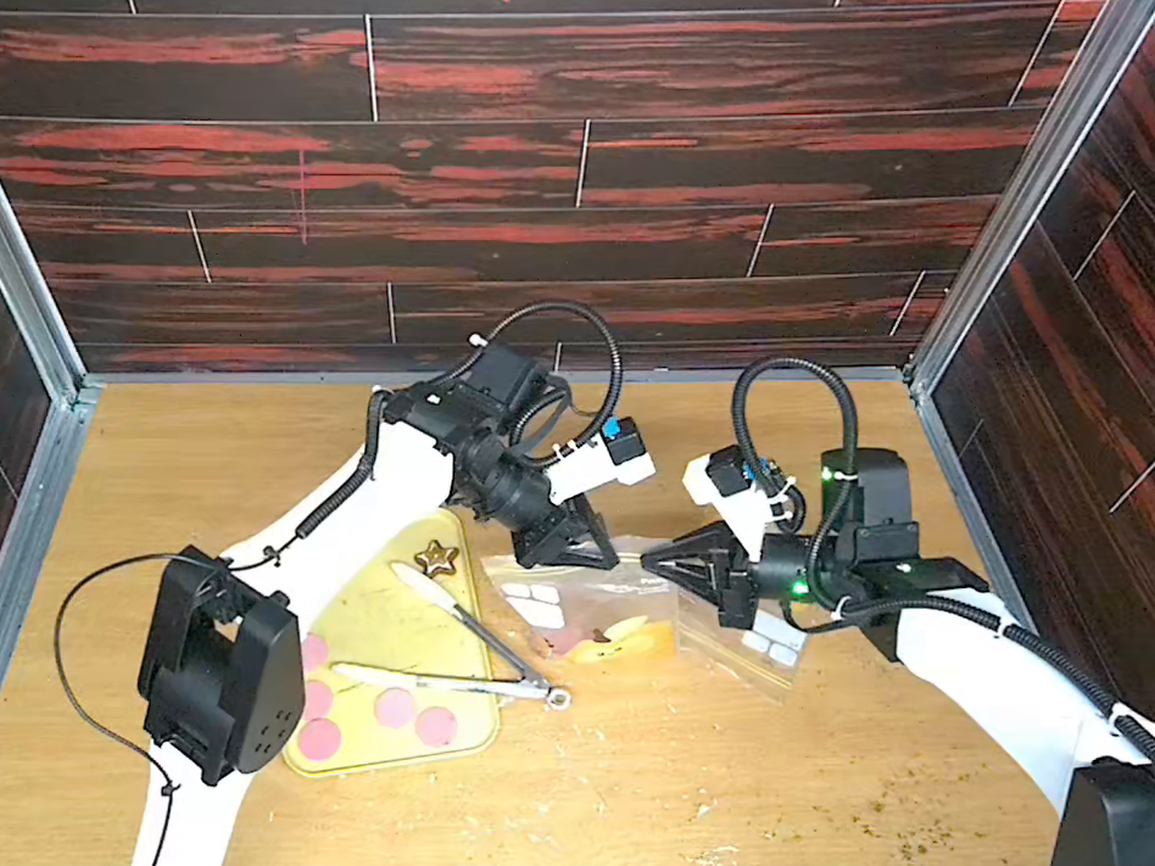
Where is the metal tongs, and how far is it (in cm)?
(522, 683), 91.1 cm
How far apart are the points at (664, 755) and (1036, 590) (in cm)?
48.9
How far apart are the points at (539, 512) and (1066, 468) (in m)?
0.62
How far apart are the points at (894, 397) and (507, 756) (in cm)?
73.3
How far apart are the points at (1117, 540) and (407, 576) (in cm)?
72.4
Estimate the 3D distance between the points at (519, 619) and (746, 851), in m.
0.30
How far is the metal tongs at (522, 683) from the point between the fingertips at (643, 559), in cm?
19.6
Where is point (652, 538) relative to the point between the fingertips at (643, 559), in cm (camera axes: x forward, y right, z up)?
-2.1, 0.3, 2.1
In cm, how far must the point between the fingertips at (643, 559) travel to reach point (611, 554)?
3.5
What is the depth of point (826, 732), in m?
0.91
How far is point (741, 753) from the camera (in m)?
0.89
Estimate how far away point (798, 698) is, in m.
0.93
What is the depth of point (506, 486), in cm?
74.4
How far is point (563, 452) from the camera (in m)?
0.75
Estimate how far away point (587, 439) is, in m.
0.75
